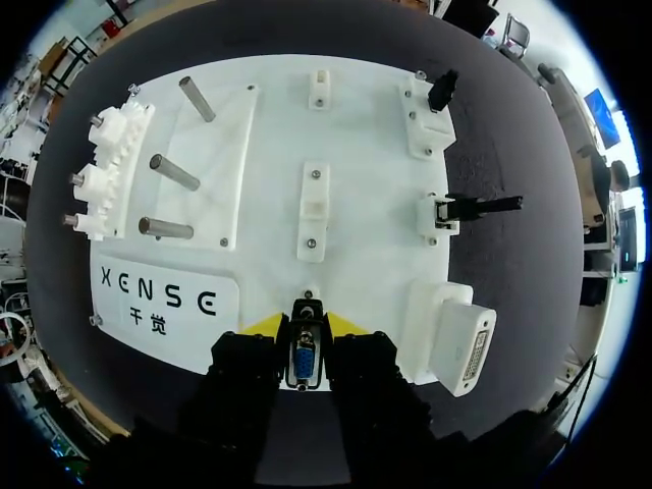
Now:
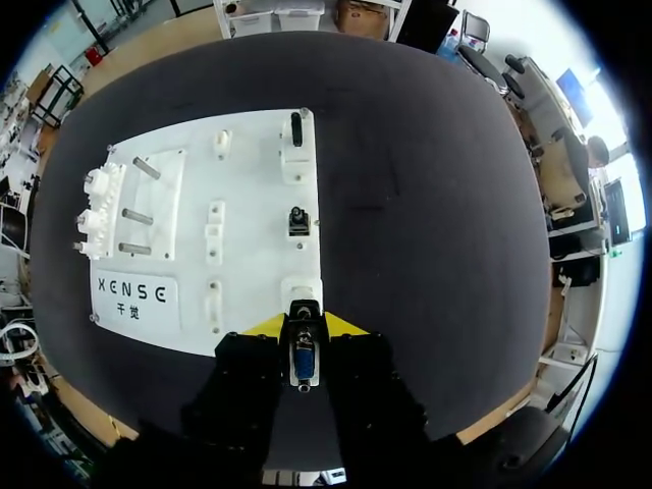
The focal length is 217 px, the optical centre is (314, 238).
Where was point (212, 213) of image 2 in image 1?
[310, 180]
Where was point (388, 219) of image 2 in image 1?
[499, 218]
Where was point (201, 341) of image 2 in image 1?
hidden
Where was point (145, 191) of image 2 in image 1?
[186, 139]
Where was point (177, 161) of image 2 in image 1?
[245, 101]
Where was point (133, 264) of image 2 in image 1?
[161, 251]
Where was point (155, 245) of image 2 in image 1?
[202, 223]
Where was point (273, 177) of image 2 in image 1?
[393, 145]
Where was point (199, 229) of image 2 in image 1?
[283, 204]
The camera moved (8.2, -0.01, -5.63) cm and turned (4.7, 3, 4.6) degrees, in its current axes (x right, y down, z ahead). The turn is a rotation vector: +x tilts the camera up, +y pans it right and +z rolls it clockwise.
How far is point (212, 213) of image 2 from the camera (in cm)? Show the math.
In image 1: (310, 180)
Lens distortion: too large to triangulate
Depth by eye: about 18.4 cm
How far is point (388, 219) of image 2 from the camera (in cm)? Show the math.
In image 1: (499, 218)
Lens distortion: too large to triangulate
Depth by eye: about 20.4 cm
